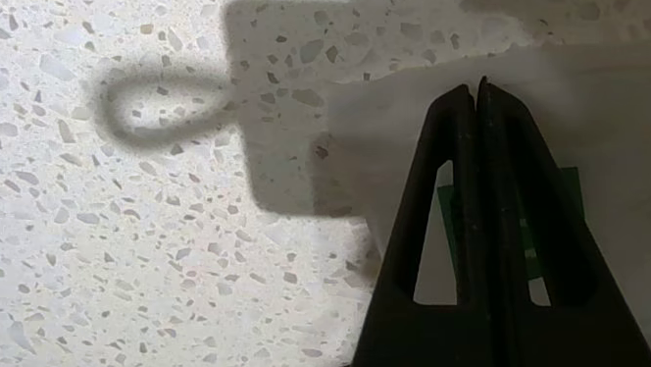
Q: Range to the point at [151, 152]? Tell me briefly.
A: Somewhere near 15.3 centimetres.
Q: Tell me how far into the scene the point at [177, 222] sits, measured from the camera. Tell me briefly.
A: About 16.6 centimetres.
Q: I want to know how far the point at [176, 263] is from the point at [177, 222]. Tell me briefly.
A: The distance is about 1.5 centimetres.
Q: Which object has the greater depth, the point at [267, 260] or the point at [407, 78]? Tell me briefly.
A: That's the point at [267, 260].
